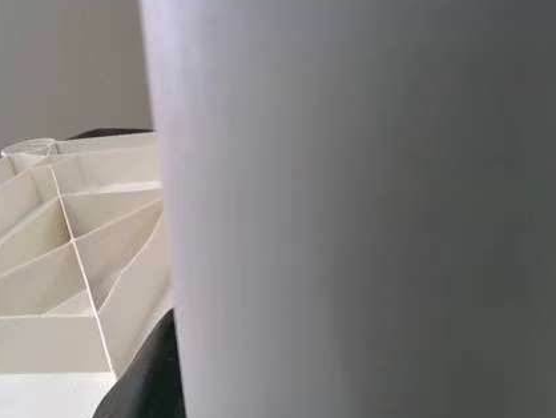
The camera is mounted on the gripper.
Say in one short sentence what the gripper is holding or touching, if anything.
It isn't clear from this view whether the gripper is holding or touching anything.
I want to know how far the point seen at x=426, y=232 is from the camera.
4.6cm from the camera.
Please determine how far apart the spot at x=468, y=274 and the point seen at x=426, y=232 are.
Best guess: 0.6cm.
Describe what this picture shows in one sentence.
A large, smooth grey surface fills most of the view, with an off-white ribbed plastic piece and some dark shapes behind it on the left.
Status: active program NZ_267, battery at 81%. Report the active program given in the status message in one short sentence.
The active program is NZ_267.
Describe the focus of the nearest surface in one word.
Blurry
